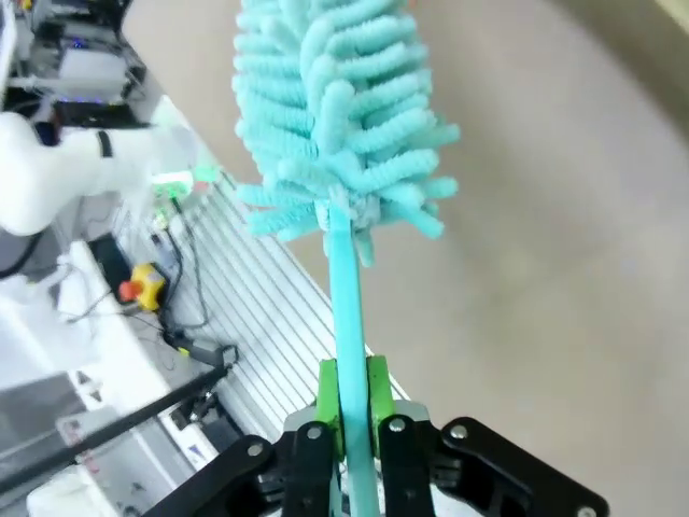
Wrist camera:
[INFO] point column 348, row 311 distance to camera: 11.9 centimetres
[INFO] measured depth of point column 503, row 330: 36.1 centimetres
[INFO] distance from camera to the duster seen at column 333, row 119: 10.5 centimetres
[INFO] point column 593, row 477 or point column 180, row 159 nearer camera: point column 593, row 477
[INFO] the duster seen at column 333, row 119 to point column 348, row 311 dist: 5.8 centimetres
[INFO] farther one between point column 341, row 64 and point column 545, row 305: point column 545, row 305
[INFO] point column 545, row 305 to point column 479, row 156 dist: 15.4 centimetres
